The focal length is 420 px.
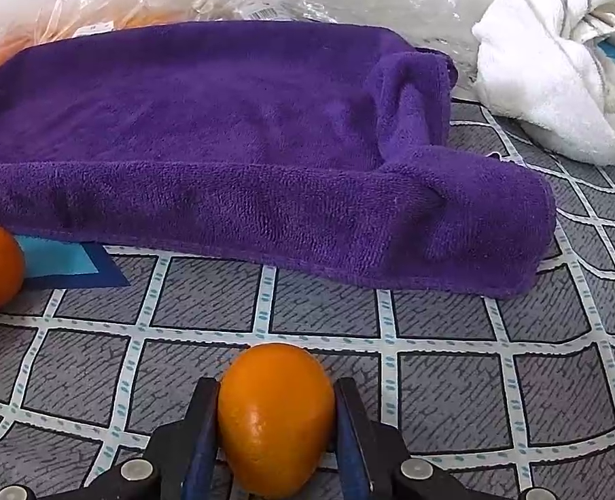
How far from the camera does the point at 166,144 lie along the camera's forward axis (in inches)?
8.44

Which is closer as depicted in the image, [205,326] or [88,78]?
[205,326]

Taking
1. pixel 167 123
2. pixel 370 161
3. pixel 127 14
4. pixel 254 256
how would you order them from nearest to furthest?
pixel 254 256 → pixel 370 161 → pixel 167 123 → pixel 127 14

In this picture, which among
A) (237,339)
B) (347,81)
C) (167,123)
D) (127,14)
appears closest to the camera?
(237,339)

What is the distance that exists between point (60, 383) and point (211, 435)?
0.069 metres

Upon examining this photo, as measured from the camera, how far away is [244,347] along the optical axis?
0.133 metres

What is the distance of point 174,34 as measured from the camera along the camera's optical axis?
11.41 inches

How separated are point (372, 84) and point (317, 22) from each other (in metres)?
0.096

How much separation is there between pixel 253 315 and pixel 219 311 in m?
0.012

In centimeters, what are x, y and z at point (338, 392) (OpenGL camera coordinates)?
(0.8, -3.7, -10.6)

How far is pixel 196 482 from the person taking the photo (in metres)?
0.071

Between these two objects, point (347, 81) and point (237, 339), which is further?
point (347, 81)

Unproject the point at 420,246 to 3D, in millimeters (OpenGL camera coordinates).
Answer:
(40, 2, -144)

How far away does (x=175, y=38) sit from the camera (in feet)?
0.954

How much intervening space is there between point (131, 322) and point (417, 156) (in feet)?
0.388

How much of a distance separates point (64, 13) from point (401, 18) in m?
0.340

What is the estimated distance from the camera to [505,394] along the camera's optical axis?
4.73 inches

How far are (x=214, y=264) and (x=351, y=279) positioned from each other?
53mm

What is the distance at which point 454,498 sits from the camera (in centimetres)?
6.4

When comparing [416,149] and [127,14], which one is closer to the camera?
[416,149]

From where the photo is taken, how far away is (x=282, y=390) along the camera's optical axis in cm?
9.7

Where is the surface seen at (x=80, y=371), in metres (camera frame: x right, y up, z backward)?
(-0.077, -0.041, -0.124)

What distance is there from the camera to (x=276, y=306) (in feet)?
0.476
